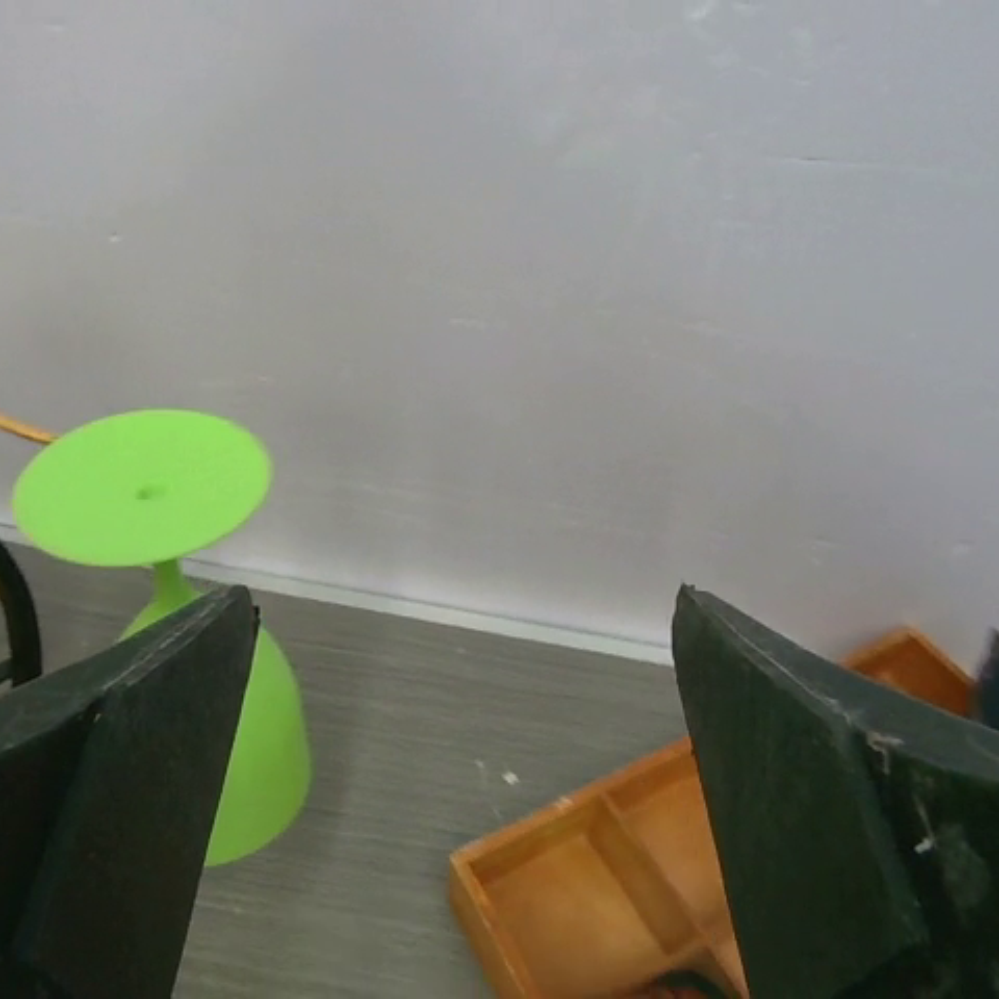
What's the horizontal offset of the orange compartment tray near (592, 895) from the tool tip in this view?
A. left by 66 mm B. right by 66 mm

B

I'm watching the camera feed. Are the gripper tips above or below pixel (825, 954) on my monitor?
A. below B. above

B

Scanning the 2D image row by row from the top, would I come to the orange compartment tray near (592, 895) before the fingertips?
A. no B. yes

A

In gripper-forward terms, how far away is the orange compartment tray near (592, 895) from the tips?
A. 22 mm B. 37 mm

B

